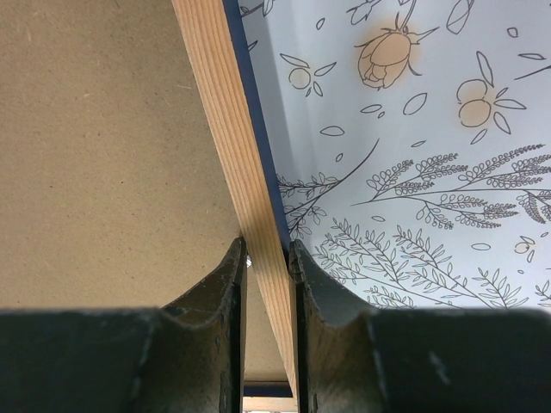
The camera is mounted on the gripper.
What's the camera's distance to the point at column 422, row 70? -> Roughly 11.5 centimeters.
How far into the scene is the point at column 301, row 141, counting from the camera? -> Roughly 13.4 centimeters from the viewpoint.
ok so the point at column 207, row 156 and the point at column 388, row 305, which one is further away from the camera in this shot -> The point at column 388, row 305, it's more distant.
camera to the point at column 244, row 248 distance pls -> Roughly 13.6 centimeters.
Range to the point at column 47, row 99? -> Roughly 13.9 centimeters.
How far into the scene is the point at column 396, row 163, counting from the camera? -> Around 13.4 centimeters.
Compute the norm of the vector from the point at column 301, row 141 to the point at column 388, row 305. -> Around 9.8 centimeters, point to point.
